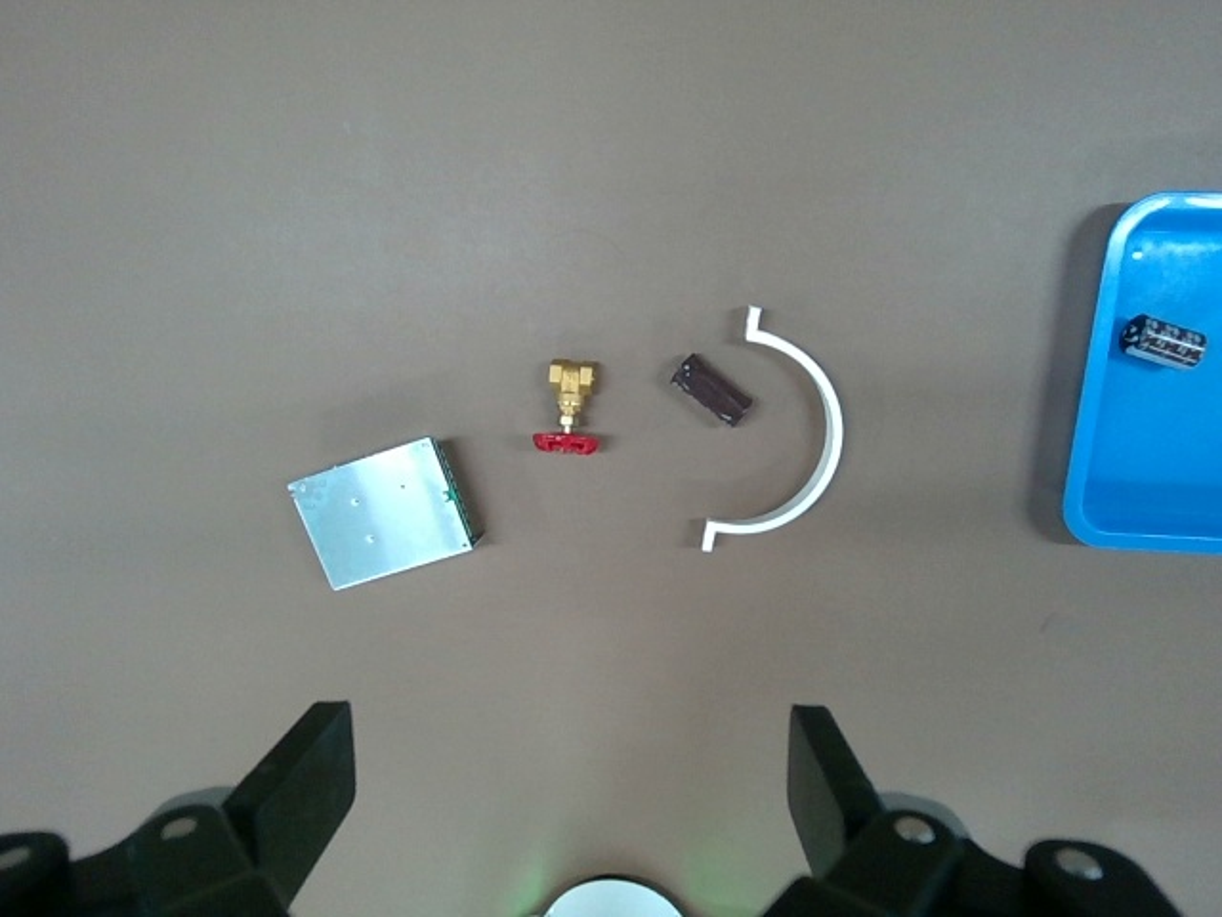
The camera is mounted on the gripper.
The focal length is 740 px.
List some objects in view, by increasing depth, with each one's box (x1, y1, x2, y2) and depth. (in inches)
1. black cylindrical capacitor: [1119, 315, 1207, 369]; 21.1 in
2. brass valve: [548, 359, 596, 434]; 22.9 in
3. white curved handle: [703, 306, 844, 552]; 22.9 in
4. blue plastic tray: [1064, 193, 1222, 554]; 23.0 in
5. silver metal box: [288, 437, 477, 590]; 23.7 in

